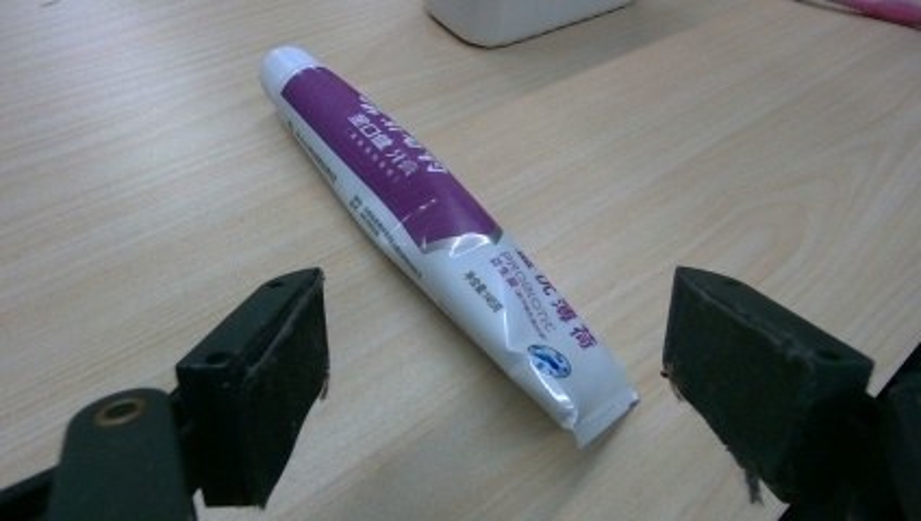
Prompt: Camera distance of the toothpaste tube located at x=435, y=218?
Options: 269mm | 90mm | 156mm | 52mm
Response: 156mm

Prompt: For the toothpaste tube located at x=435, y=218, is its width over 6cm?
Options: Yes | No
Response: No

